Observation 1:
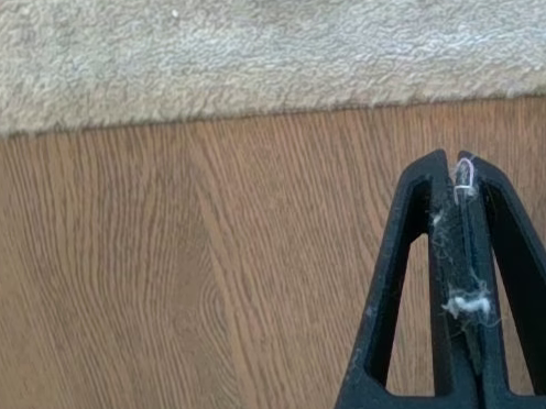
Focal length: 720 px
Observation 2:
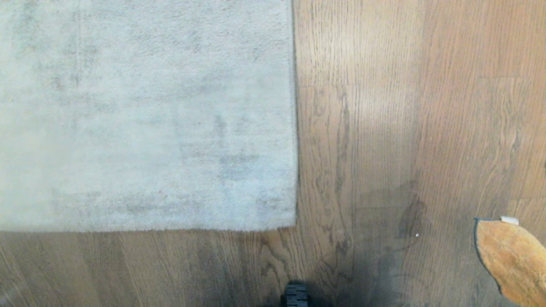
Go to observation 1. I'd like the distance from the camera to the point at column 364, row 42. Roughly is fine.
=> 41 cm
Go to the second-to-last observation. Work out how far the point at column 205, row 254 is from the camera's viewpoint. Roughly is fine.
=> 50 cm
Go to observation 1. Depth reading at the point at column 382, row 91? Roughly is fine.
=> 42 cm
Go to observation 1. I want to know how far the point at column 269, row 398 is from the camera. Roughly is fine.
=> 54 cm
